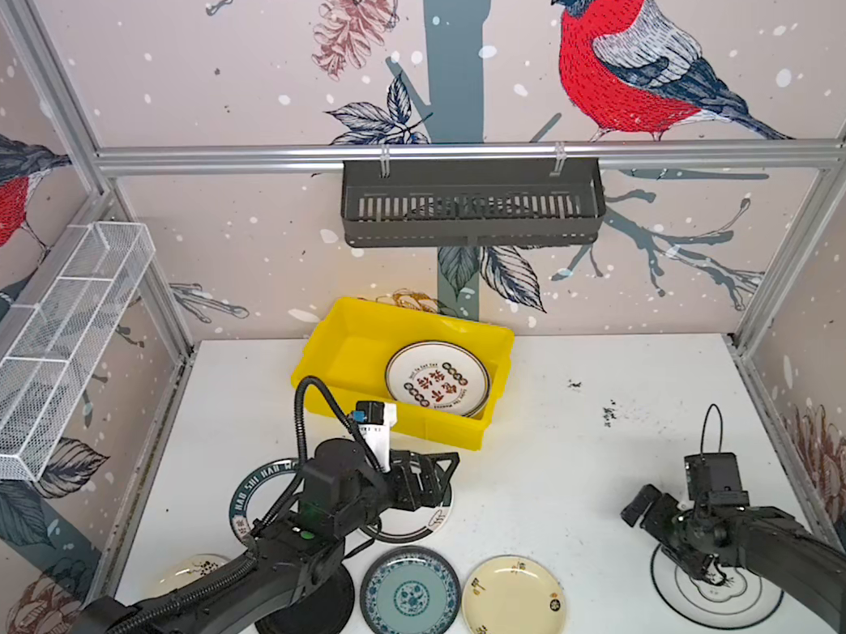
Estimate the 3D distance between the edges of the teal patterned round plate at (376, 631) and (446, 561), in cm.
14.7
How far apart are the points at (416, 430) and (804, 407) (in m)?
0.71
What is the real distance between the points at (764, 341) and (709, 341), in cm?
11.7
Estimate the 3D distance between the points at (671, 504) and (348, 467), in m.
0.49
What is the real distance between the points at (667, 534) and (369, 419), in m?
0.45
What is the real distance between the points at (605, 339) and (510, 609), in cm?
65.0
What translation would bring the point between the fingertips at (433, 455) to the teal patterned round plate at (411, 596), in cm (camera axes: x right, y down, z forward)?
-3.3, 21.8, 4.6
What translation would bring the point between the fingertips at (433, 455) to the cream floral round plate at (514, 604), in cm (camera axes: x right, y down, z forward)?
12.2, 22.5, 3.2
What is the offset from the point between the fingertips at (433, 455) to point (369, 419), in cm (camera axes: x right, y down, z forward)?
-8.0, -5.5, -9.2
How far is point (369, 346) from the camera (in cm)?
122.5
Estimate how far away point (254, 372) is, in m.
1.23
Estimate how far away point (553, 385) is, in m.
1.18
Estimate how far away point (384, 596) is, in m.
0.89
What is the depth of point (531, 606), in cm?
87.4
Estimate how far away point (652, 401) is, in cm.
114.4
